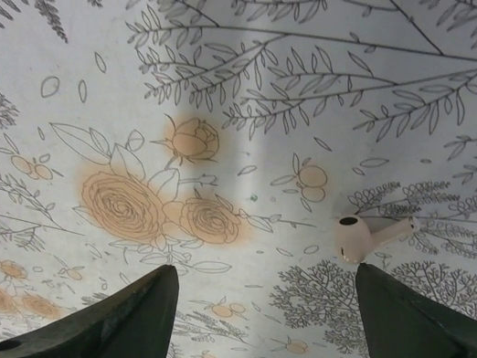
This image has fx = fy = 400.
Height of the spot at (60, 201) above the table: 0.00m
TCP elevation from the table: 0.02m
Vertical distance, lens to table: 0.11m
